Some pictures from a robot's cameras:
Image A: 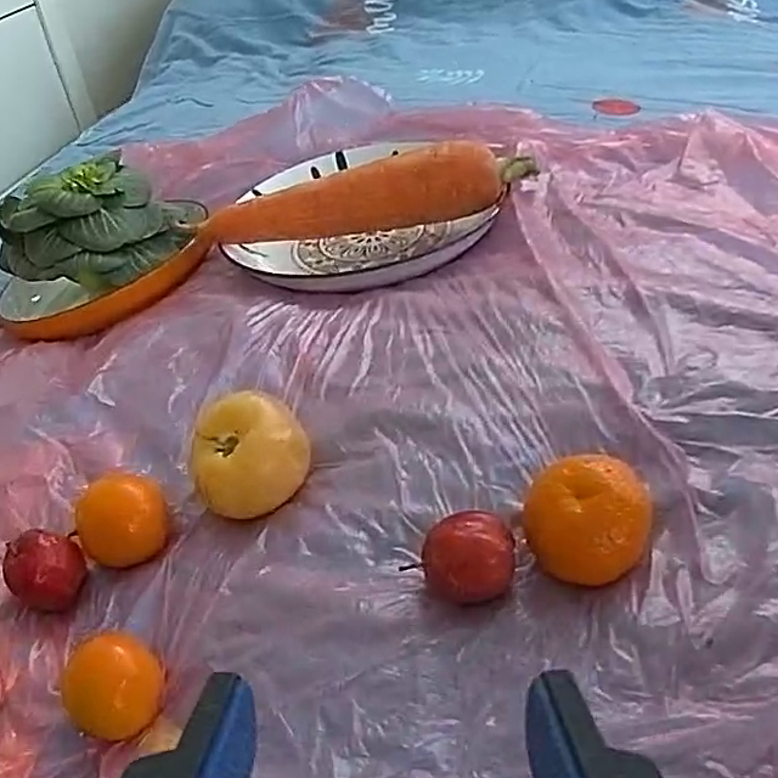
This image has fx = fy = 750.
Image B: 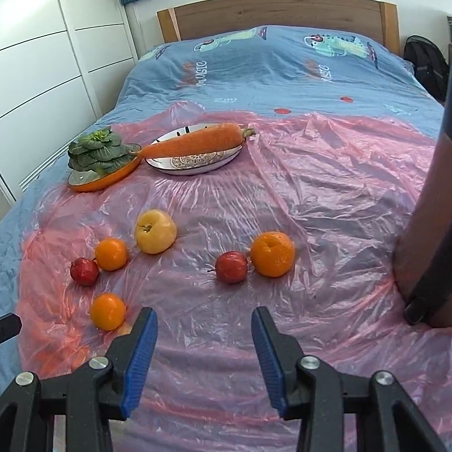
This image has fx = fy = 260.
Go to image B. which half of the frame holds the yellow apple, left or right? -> left
